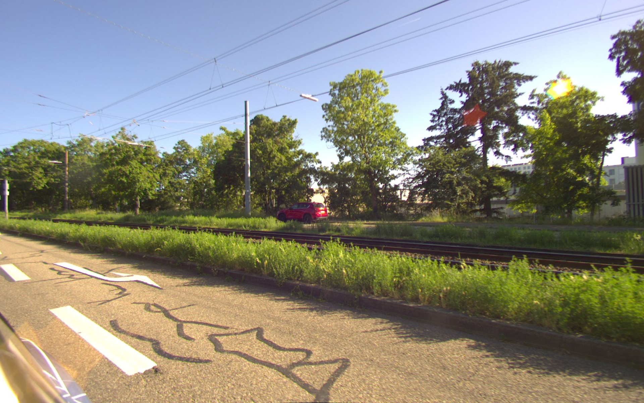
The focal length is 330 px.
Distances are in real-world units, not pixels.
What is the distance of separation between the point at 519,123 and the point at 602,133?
11.9 metres

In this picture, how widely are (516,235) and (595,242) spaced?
200 cm

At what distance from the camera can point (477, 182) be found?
2852cm

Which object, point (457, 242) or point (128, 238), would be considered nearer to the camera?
point (128, 238)

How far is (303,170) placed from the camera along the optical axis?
33.3 metres

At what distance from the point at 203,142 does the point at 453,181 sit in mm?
51060

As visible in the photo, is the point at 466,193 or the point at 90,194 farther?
the point at 90,194

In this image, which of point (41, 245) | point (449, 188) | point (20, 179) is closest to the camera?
point (41, 245)

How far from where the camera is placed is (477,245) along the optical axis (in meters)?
10.3

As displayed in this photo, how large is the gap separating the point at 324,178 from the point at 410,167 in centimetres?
1265

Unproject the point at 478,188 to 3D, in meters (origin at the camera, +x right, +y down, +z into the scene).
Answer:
(13.91, -1.01, 28.87)

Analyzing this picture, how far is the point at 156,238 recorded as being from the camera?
9026 mm

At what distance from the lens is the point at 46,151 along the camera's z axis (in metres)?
75.6

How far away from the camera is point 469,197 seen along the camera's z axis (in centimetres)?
3095

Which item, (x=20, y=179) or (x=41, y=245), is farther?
(x=20, y=179)

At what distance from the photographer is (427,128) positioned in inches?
1493

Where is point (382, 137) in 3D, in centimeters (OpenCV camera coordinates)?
(555, -519, 2839)

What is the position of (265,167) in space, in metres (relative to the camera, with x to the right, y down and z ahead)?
(-5.74, -3.58, 37.26)

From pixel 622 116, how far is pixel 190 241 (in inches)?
955

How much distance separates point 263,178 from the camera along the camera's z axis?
3868 cm

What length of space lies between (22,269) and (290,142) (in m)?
33.1

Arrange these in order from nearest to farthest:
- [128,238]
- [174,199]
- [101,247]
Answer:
[128,238] < [101,247] < [174,199]

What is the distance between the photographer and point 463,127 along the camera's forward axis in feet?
112
